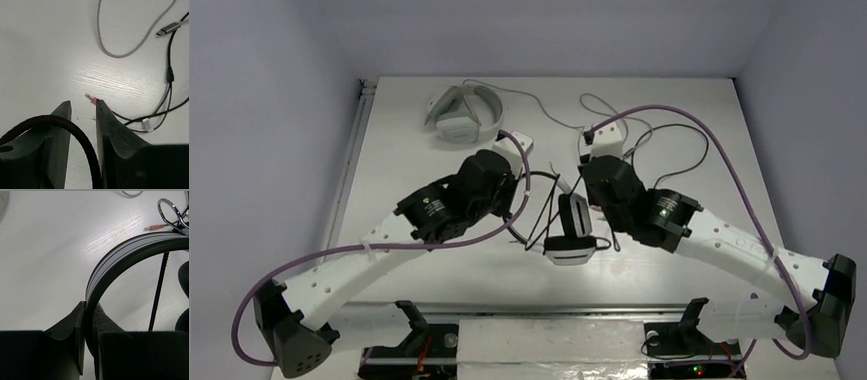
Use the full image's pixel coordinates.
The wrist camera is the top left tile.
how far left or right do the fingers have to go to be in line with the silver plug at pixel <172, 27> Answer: Around 157mm to the right.
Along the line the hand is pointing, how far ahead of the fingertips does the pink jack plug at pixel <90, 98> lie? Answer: That'd be 137mm.
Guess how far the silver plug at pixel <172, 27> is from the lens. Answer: I'd estimate 421mm.
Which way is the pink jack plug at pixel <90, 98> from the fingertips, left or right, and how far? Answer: I'd say 4mm to the right.
